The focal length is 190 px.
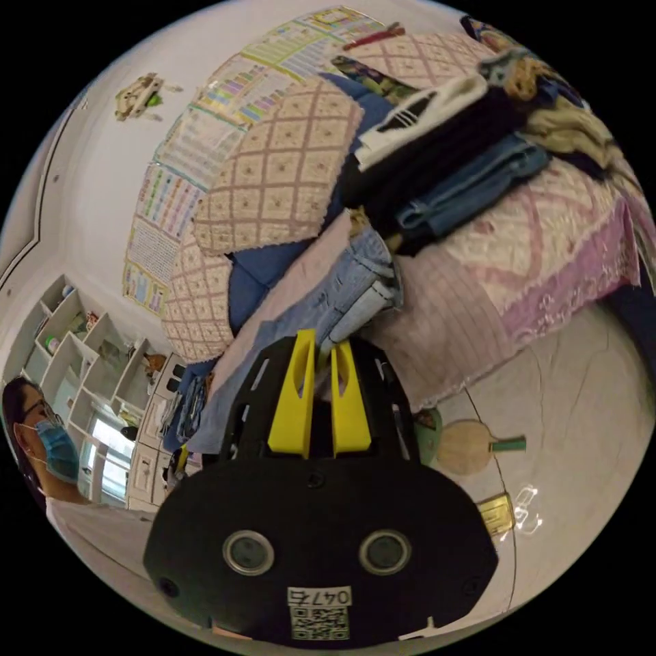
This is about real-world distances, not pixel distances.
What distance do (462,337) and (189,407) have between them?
6.018 ft

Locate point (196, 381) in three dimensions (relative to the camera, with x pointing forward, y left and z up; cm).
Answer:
(143.6, 119.6, -43.8)

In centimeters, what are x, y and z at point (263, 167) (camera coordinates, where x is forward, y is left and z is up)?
(77.1, 36.2, 87.9)

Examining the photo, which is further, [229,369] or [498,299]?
[229,369]

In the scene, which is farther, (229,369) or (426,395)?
(229,369)

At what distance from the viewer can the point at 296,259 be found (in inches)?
41.95

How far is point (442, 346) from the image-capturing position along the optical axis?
0.33 m

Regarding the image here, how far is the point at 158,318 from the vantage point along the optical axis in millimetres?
1984

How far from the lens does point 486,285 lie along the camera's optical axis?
0.905 feet

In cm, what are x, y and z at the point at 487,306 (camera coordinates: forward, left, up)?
(27.1, -27.6, 4.5)

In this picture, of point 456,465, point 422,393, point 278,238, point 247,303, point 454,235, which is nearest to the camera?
point 454,235

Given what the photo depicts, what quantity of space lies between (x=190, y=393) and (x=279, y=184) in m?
1.71

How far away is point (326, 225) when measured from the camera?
3.037 feet

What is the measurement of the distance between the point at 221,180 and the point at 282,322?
101.2cm

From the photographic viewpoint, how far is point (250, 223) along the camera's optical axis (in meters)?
0.94

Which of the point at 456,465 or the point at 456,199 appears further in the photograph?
the point at 456,465

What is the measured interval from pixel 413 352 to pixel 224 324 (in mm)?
1374

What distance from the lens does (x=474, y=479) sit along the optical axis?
530mm

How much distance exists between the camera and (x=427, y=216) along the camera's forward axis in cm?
29.2

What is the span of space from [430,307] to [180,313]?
1885 millimetres

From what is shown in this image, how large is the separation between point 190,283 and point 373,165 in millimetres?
1505

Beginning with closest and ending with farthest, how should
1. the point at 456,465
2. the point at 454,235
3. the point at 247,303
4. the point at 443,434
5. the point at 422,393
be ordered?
the point at 454,235 → the point at 422,393 → the point at 456,465 → the point at 443,434 → the point at 247,303

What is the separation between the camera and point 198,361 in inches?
63.96
